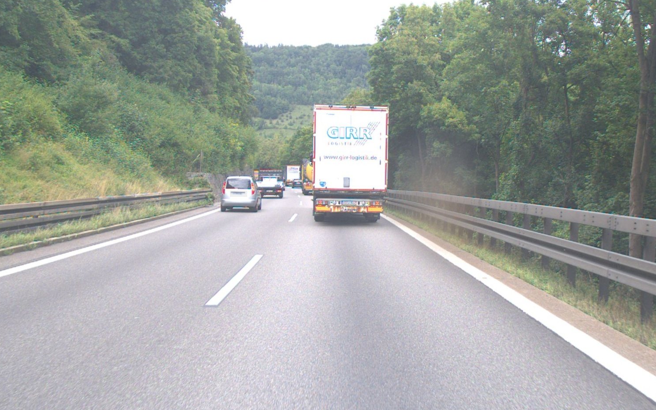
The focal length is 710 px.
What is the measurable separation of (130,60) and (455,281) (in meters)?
45.9

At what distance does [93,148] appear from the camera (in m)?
31.4

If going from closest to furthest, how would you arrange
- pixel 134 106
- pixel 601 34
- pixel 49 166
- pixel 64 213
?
pixel 64 213 → pixel 49 166 → pixel 601 34 → pixel 134 106

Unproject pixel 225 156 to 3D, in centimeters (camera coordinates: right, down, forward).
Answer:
(-738, -337, 5158)

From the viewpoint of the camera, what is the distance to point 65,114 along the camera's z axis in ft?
103

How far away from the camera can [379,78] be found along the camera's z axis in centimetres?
5815

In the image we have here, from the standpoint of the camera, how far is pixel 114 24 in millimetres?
50859

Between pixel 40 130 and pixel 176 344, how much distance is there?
23464mm

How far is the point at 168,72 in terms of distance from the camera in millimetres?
52152

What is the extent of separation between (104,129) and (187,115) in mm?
10694

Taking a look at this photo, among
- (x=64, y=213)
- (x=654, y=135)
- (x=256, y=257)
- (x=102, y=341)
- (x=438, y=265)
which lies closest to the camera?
(x=102, y=341)

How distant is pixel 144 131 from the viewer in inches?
1585

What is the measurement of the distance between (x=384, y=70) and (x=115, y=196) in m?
34.6

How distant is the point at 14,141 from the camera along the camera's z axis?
23694 millimetres

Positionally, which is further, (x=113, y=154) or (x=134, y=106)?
(x=134, y=106)

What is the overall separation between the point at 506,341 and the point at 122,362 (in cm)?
345

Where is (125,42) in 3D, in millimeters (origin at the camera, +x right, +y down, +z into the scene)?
(-14439, -11047, 51200)

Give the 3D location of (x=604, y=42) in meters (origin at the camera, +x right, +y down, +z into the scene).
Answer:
(10.54, -5.89, 26.56)

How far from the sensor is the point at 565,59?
24065 mm

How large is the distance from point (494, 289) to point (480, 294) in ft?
2.11

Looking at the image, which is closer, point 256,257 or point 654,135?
point 256,257

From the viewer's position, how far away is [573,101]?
93.6 ft

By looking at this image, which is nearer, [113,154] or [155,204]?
[155,204]
